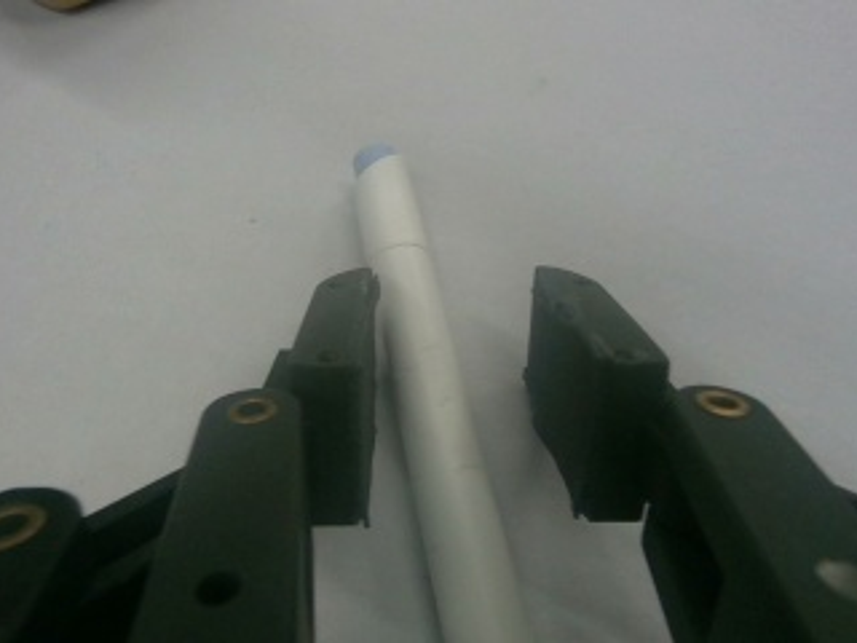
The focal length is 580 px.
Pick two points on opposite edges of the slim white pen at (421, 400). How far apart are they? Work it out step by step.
Real size ≈ 1.2 cm
Edge pixels: (398, 407), (463, 390)
Apparent size = √((463 - 398)² + (407 - 390)²) = 67 px
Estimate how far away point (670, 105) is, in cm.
14.7
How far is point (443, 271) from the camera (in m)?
0.121
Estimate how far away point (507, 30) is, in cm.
16.1
